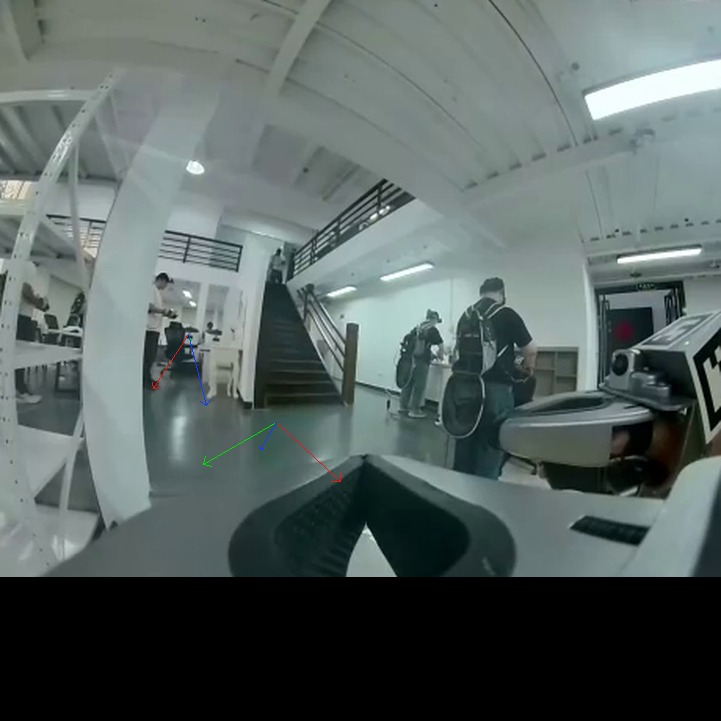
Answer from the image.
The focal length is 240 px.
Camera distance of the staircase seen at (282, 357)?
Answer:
3.86 m.
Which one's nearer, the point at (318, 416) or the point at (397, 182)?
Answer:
The point at (397, 182).
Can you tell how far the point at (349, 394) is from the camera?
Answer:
3.39 m.
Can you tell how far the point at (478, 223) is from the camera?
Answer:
2.54 m.
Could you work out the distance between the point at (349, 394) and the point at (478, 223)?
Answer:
2.98 m.
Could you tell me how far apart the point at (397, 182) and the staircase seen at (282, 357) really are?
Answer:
3.24 m.
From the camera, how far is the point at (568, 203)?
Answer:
2.04 m.
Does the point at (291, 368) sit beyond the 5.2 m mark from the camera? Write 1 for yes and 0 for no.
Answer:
0
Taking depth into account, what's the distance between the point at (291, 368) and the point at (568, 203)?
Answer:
4.40 m.
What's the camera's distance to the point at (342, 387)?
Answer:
3.42 m.
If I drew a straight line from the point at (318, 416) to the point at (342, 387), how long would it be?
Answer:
0.86 m.
